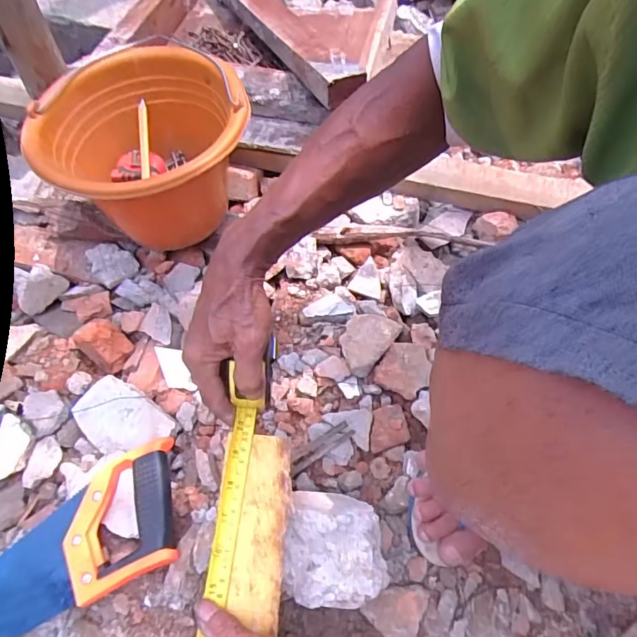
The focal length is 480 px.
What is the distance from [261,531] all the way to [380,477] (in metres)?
0.173

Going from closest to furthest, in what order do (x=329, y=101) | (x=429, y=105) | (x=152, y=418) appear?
(x=429, y=105) → (x=152, y=418) → (x=329, y=101)

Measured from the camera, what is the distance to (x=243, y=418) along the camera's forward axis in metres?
0.425

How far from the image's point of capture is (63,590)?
0.462 metres

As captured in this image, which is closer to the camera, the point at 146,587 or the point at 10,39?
the point at 146,587

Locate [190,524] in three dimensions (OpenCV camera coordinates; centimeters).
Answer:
(-13.4, 21.7, 50.8)

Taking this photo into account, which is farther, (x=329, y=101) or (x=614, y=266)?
(x=329, y=101)

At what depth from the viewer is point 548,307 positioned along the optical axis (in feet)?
0.364

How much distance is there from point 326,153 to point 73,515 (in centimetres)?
43.5

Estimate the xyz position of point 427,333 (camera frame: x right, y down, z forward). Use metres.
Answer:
(0.134, 0.019, 0.592)

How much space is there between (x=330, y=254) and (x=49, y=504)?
0.442 m

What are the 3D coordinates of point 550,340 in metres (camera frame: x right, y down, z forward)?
(0.051, 0.005, 0.106)

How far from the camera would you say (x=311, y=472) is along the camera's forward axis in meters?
0.509

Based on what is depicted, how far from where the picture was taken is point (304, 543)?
0.431 metres

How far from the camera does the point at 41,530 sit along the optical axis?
0.485 m

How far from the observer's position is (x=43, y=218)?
66.7cm

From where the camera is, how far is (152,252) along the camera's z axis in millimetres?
676

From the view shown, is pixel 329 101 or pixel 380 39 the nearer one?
pixel 329 101

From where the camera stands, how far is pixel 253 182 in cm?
70.4

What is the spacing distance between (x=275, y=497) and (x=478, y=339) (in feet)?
1.066

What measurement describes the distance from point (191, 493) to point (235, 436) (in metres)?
0.154

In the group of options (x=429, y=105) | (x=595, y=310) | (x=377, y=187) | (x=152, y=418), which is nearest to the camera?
(x=595, y=310)

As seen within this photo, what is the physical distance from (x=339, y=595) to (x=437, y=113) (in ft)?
1.305
